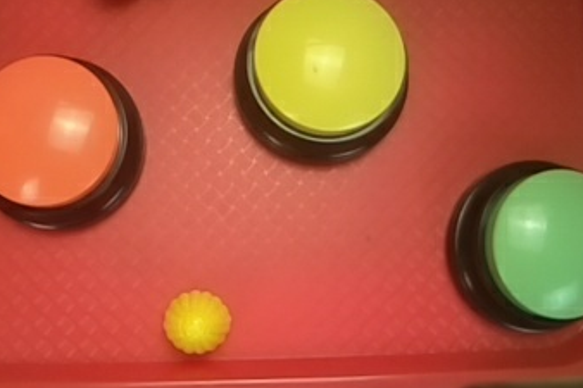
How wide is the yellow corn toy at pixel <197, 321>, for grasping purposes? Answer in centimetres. Something like 3.1 cm.
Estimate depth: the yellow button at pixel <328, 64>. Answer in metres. Roughly 0.251 m.
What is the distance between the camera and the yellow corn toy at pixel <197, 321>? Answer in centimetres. Its depth is about 26.3 cm.
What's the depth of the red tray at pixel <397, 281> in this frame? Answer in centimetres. 28.3 cm from the camera.
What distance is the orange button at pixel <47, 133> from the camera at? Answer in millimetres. Looks like 249 mm.
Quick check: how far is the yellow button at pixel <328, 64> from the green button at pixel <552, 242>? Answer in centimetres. I'd say 12.8 cm.
